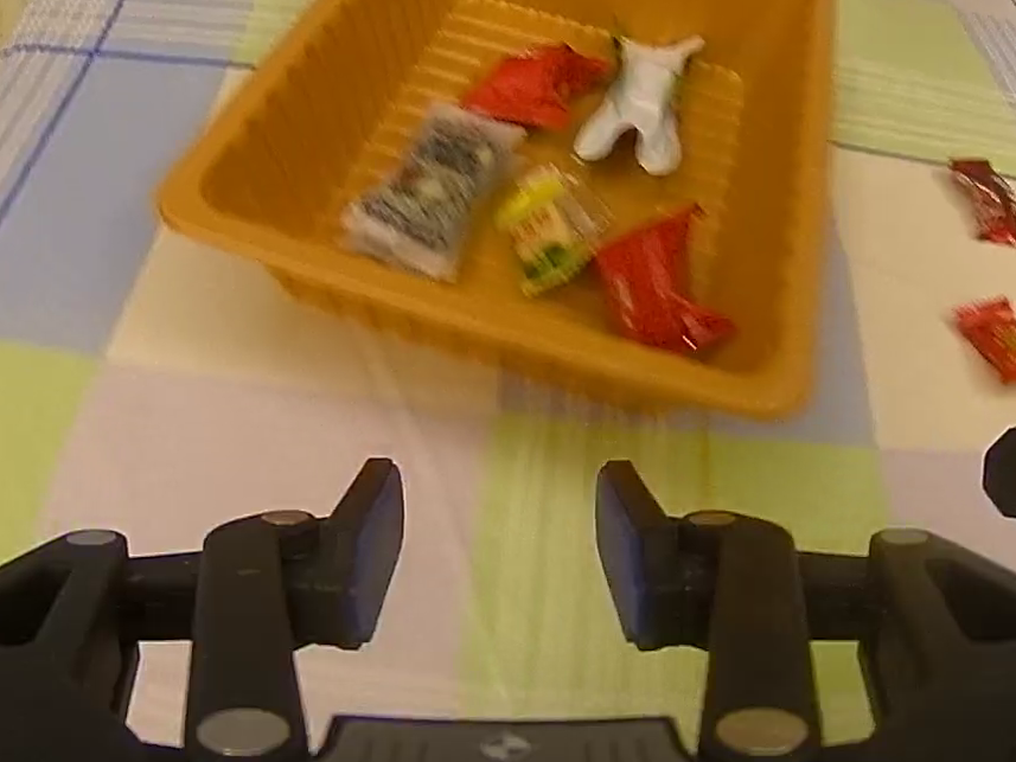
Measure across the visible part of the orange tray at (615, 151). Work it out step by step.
Physical span ≈ 21.4 cm
Endpoints: (280, 44), (829, 219)
Span in the image = √((829 - 280)² + (219 - 44)²) = 576 px
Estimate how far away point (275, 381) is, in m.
0.307
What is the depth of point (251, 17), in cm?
44.0
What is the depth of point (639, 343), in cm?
30.8
